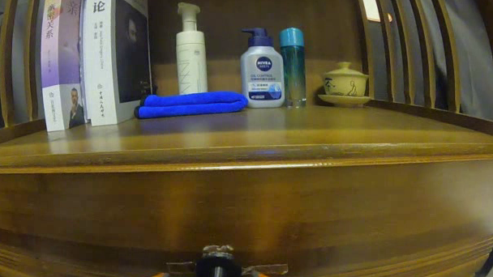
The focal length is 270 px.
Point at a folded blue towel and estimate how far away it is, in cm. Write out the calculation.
Location: (191, 104)
Edges: (138, 107), (247, 100)
Size in pixels = √((247 − 138)² + (107 − 100)²) = 109 px
Real size ≈ 13.3 cm
Depth = focal length × real size / size in pixels = 270 × 13.3 / 109 = 32.9 cm
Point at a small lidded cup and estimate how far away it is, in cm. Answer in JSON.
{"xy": [345, 83], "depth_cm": 34.7}
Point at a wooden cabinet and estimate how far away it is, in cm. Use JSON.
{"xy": [225, 210], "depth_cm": 14.3}
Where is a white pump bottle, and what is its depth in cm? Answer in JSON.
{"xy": [190, 53], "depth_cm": 33.8}
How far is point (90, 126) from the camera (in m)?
0.281
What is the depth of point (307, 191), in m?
0.136
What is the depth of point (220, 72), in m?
0.440
